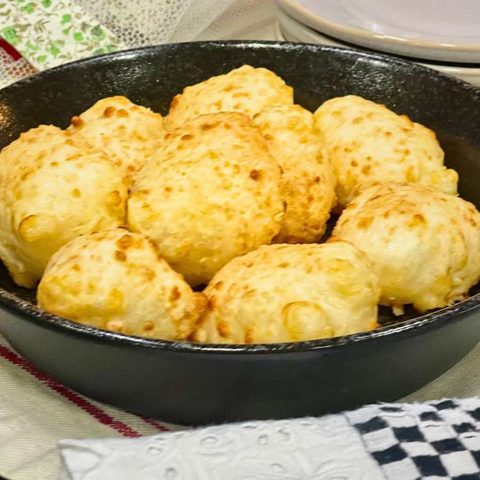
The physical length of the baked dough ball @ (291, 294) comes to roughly 0.070 m.
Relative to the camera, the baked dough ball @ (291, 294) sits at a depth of 0.426 m.
